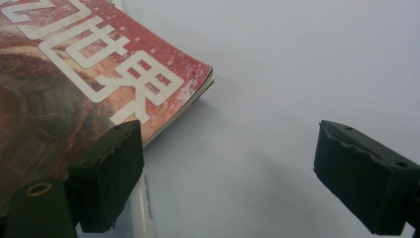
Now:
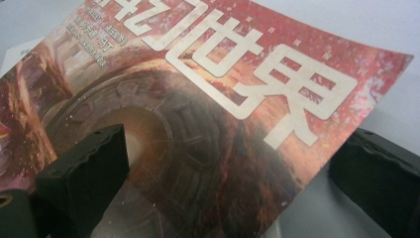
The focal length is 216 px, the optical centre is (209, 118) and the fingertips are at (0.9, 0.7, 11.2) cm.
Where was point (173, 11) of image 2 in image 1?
[58, 9]
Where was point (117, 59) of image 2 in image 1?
out of view
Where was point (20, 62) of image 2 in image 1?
out of view
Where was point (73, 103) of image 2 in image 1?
out of view
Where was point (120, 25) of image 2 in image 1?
out of view
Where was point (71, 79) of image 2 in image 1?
out of view
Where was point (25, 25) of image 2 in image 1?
out of view
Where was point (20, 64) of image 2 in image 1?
out of view
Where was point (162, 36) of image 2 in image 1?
[41, 27]
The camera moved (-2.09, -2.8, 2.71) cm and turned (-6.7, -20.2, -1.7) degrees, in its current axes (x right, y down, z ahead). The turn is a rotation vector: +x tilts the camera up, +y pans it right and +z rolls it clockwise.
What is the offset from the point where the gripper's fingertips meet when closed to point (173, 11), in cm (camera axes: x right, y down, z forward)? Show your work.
Match in image 1: (58, 9)
Lens distortion: small
Corrected for the turn = (58, 9) rotated by (6.7, 20.2, 1.7) degrees = (150, -7)
Shift in x = 150 − 173 = -23 px
Pixels from centre = 150 − 209 = -59 px
Depth = (focal length × move right − pixels from centre × move ahead) ÷ shift = (216 × (-2.09) − (-59) × 2.71) ÷ (-23) = (-451.44 − (-159.89)) ÷ (-23) = -291.55 ÷ (-23) = 12.7 cm
Right of the camera = (x − centre x) × depth ÷ focal length = (173 − 209) × 12.7 ÷ 216 = -2.1 cm
Down from the camera = (y − centre y) × depth ÷ focal length = (11 − 118) × 12.7 ÷ 216 = -6.3 cm
Offset = (right, down, depth) − fingertips = (-2.1, -6.3, 12.7) − (0.9, 0.7, 11.2) = (-3.0, -7.0, 1.5) cm
Between the fingers? no
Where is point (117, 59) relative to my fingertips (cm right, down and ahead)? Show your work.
Match in image 1: out of view, so can't triangulate
Depth by eye ≈ 12.3 cm
Right of the camera = (x − centre x) × depth ÷ focal length = (117 − 209) × 12.3 ÷ 216 = -5.2 cm
Down from the camera = (y − centre y) × depth ÷ focal length = (59 − 118) × 12.3 ÷ 216 = -3.4 cm
Offset = (right, down, depth) − fingertips = (-5.2, -3.4, 12.3) − (0.9, 0.7, 11.2) = (-6.1, -4.1, 1.1) cm
Between the fingers? no
